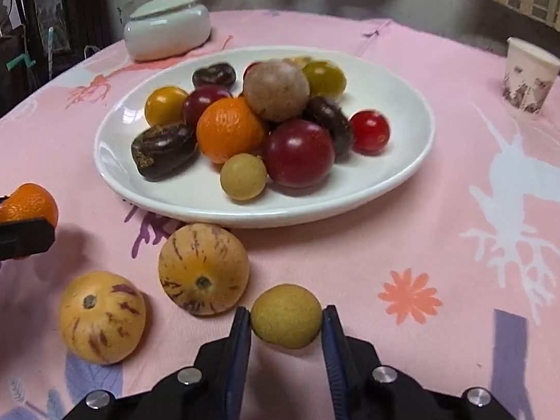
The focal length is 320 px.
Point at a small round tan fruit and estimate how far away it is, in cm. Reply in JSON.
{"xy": [286, 323], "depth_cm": 11.3}
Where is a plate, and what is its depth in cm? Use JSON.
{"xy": [411, 133], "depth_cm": 20.8}
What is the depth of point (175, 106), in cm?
21.2
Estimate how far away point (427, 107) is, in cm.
20.6
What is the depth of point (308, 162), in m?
0.167
